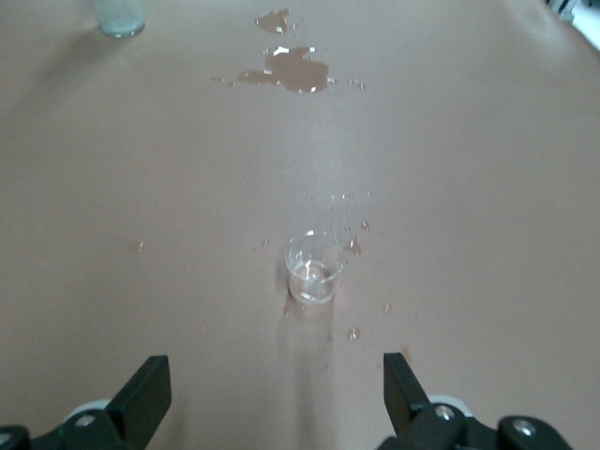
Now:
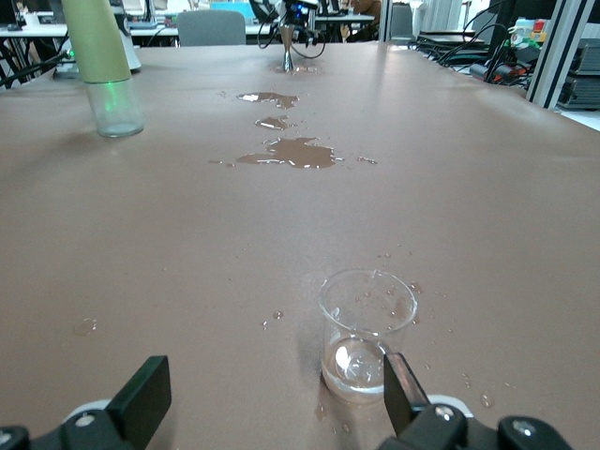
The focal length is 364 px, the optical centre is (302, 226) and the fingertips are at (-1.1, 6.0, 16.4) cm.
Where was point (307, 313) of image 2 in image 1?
[284, 243]
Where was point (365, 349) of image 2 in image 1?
[318, 272]
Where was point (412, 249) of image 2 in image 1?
[372, 192]
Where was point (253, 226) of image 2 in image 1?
[250, 160]
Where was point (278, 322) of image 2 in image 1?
[264, 249]
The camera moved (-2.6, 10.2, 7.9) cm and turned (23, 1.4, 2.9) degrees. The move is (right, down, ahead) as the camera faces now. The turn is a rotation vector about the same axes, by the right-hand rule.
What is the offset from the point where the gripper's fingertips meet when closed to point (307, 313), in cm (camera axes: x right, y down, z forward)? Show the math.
Same point in image 1: (284, 243)
Lens distortion: small
Corrected for the turn = (284, 243) rotated by (-23, -1.4, -2.9) degrees = (278, 402)
Shift in y = 402 - 313 = 89 px
Pixels from centre = 402 - 226 = 176 px
Depth = (focal length * move down - pixels from centre * move ahead) / shift = (364 * 10.2 - 176 * 7.9) / 89 = (3712.8 - 1390.4) / 89 = 2322.4 / 89 = 26.1 cm
Right of the camera = (x - centre x) * depth / focal length = (307 - 302) * 26.1 / 364 = 0.4 cm
Down from the camera = (y - centre y) * depth / focal length = (313 - 226) * 26.1 / 364 = 6.2 cm
Offset = (right, down, depth) - fingertips = (0.4, 6.2, 26.1) - (-1.1, 6.0, 16.4) = (1.5, 0.2, 9.7) cm
Would closing now pinch that exact spot? no
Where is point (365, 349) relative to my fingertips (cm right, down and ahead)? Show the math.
Same point in image 1: (318, 272)
Lens distortion: small
Corrected for the turn = (318, 272) rotated by (-23, -1.4, -2.9) degrees = (317, 437)
Shift in y = 437 - 349 = 88 px
Pixels from centre = 437 - 226 = 211 px
Depth = (focal length * move down - pixels from centre * move ahead) / shift = (364 * 10.2 - 211 * 7.9) / 88 = (3712.8 - 1666.9) / 88 = 2045.9 / 88 = 23.2 cm
Right of the camera = (x - centre x) * depth / focal length = (365 - 302) * 23.2 / 364 = 4.0 cm
Down from the camera = (y - centre y) * depth / focal length = (349 - 226) * 23.2 / 364 = 7.8 cm
Offset = (right, down, depth) - fingertips = (4.0, 7.8, 23.2) - (-1.1, 6.0, 16.4) = (5.1, 1.8, 6.8) cm
Would closing now pinch that exact spot? no
